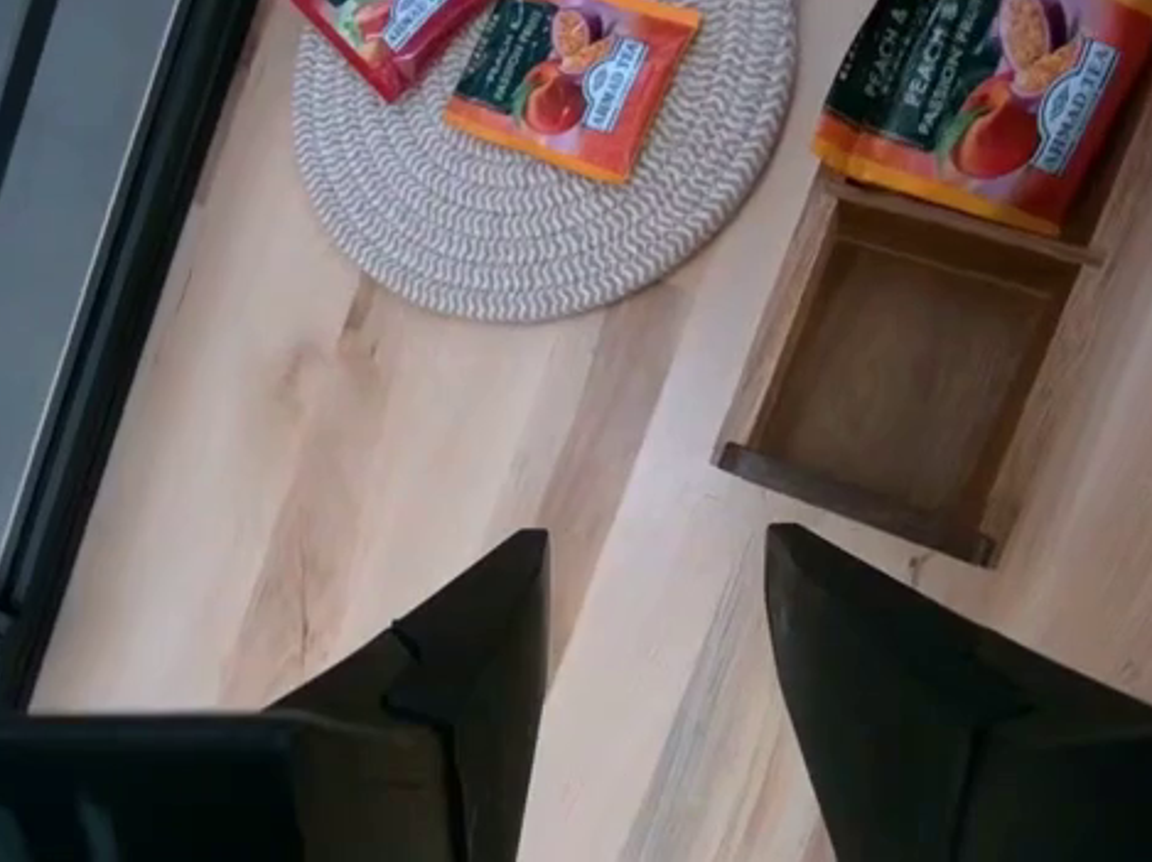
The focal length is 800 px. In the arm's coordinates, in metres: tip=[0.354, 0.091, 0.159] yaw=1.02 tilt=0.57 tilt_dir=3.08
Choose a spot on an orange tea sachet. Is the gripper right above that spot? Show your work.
Orange tea sachet: pixel (566, 79)
Going straight down, the gripper lands at: (765, 556)
Error right in the image ≈ -0.061 m
Error up in the image ≈ 0.166 m
Image right, in the arm's axes = (cos(yaw), sin(yaw)) = (cos(1.02), sin(1.02)) = (0.523, 0.852)
Image up, in the arm's axes = (-sin(yaw), cos(yaw)) = (-0.852, 0.523)
Move = error right * image right + error up * image up = -0.061 * (0.523, 0.852) + 0.166 * (-0.852, 0.523) = (-0.173, 0.035) m
Target = tip + move = (0.354, 0.091) + (-0.173, 0.035) = (0.181, 0.126) m
Length of the move = sqrt((-0.173)^2 + 0.035^2) = 0.177 m
Lined up (within 0.02 m)? 0.177 >= 0.02, so no
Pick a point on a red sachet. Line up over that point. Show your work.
Red sachet: pixel (391, 18)
Going straight down, the gripper lands at: (765, 556)
Error right in the image ≈ -0.128 m
Error up in the image ≈ 0.202 m
Image right, in the arm's axes = (cos(yaw), sin(yaw)) = (cos(1.02), sin(1.02)) = (0.523, 0.852)
Image up, in the arm's axes = (-sin(yaw), cos(yaw)) = (-0.852, 0.523)
Move = error right * image right + error up * image up = -0.128 * (0.523, 0.852) + 0.202 * (-0.852, 0.523) = (-0.239, -0.003) m
Target = tip + move = (0.354, 0.091) + (-0.239, -0.003) = (0.115, 0.088) m
Length of the move = sqrt((-0.239)^2 + (-0.003)^2) = 0.239 m
Already lined up (within 0.02 m)? 0.239 >= 0.02, so no
